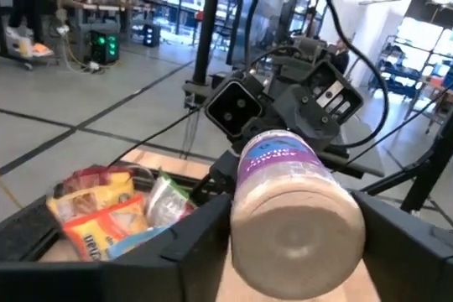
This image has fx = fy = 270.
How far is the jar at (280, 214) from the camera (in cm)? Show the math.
True size ~ 4.4 cm
Edges: (231, 207), (365, 227)
Size in pixels = sqrt((365 - 231)**2 + (227 - 207)**2) = 135 px
Distance = focal length * true size / size in pixels = 270 * 4.4 / 135 = 8.8 cm
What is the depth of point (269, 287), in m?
0.091
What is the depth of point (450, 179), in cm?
339.2
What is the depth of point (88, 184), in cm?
43.4
